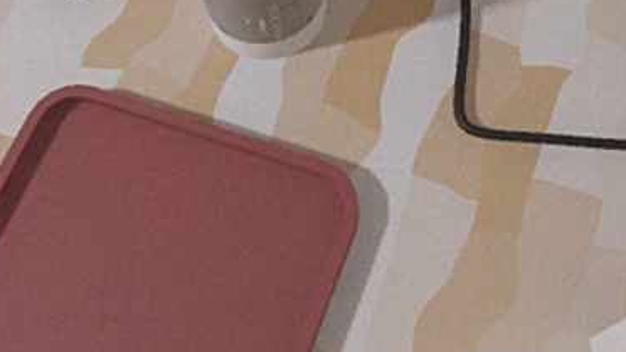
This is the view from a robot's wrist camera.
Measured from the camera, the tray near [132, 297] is thirty-two centimetres away.
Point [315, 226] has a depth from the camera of thirty-two centimetres.
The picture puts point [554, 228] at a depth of thirty-two centimetres.
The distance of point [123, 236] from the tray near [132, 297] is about three centimetres.
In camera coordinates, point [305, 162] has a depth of thirty-three centimetres.
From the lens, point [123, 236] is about thirty-three centimetres away.
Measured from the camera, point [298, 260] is thirty-two centimetres away.
